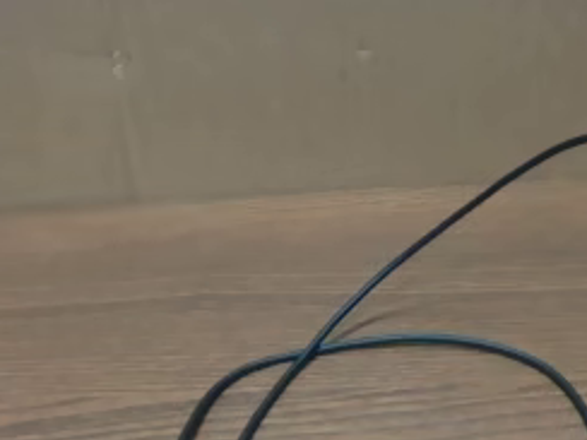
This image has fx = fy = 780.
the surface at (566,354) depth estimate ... 420 mm
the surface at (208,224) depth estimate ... 607 mm
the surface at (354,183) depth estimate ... 642 mm
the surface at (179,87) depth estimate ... 620 mm
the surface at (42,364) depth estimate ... 458 mm
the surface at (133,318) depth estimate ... 496 mm
